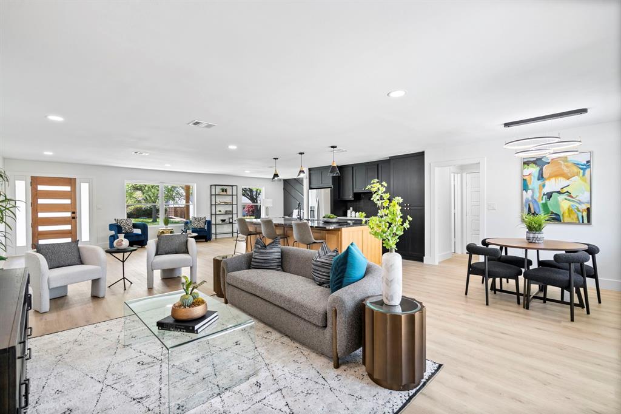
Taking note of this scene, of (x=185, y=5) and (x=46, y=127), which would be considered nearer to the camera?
(x=185, y=5)

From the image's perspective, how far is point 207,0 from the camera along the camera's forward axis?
1680 mm

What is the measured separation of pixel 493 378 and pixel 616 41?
8.26ft

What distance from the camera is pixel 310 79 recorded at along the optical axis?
273 cm

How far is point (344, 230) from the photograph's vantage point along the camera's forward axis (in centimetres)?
520

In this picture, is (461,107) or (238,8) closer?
(238,8)

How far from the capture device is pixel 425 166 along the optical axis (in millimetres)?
6332

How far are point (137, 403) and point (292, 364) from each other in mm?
1055

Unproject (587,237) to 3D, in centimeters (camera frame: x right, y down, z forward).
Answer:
(411, 45, 450)

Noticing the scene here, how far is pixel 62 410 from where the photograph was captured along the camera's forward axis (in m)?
1.87

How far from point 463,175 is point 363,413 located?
275 inches

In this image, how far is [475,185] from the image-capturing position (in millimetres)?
7449

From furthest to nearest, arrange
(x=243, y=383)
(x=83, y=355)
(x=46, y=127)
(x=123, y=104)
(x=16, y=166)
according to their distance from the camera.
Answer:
1. (x=16, y=166)
2. (x=46, y=127)
3. (x=123, y=104)
4. (x=83, y=355)
5. (x=243, y=383)

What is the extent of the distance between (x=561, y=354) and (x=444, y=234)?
437cm

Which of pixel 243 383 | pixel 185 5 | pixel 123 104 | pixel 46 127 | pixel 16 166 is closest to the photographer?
pixel 185 5

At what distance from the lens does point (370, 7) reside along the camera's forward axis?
1.73 metres

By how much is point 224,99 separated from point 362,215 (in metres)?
2.01

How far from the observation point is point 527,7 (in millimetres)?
1748

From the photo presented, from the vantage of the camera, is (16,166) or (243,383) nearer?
(243,383)

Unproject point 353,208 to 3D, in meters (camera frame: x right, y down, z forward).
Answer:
(1.25, 0.04, 8.87)

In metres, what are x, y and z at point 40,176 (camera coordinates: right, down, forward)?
(-6.87, -0.78, 7.73)

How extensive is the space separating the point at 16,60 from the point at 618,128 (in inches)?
268

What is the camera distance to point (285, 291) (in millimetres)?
2838
